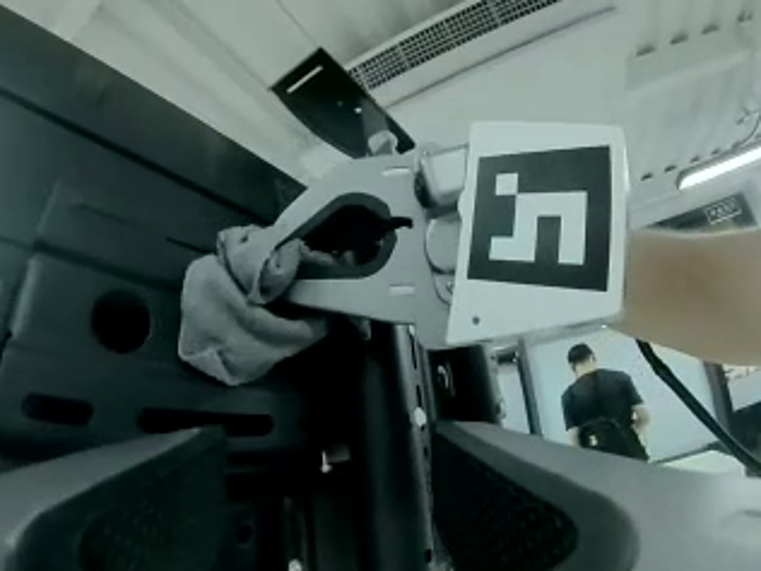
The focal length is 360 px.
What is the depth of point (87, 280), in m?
0.15
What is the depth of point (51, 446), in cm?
12.0
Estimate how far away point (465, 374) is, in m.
0.40
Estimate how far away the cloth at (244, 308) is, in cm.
20.1
